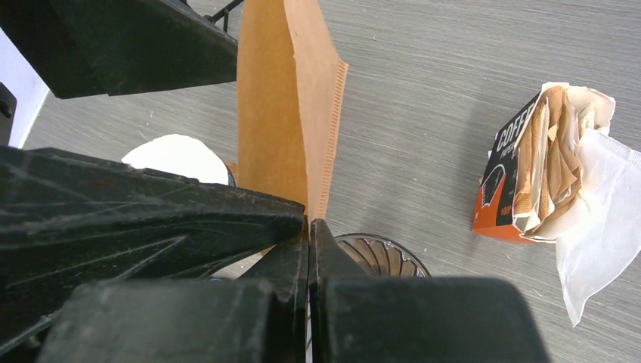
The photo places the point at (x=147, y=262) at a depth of 0.08 metres.
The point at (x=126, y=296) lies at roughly 0.03 metres from the camera.
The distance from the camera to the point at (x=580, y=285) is 0.23 metres.
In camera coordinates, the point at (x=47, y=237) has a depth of 0.05 metres.
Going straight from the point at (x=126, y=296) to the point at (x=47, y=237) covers 0.03 metres.
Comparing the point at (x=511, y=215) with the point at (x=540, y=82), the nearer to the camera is the point at (x=511, y=215).
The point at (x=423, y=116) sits 0.45 metres from the camera.
